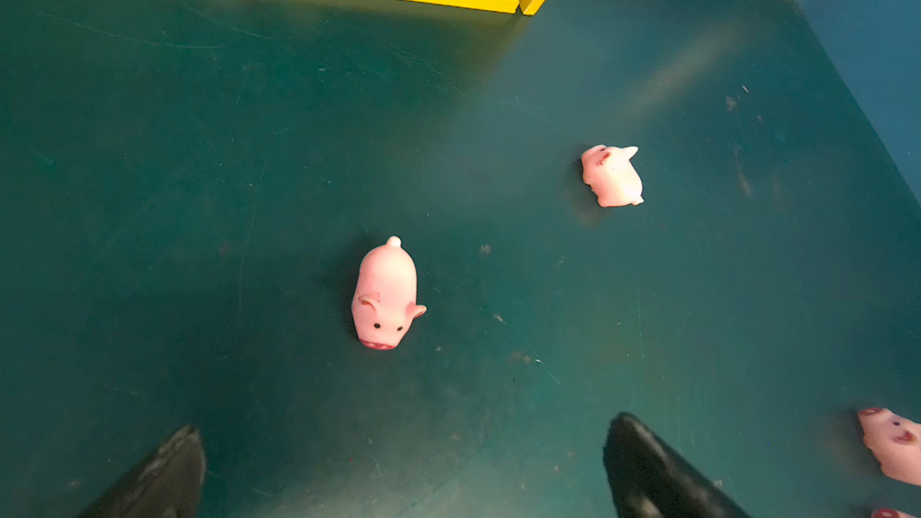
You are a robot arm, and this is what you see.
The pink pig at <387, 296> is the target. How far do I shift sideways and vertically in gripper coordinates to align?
0.4 cm left and 3.0 cm down
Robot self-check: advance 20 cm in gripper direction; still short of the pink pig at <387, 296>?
no
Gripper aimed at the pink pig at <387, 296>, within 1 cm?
no
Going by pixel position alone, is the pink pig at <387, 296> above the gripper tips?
yes
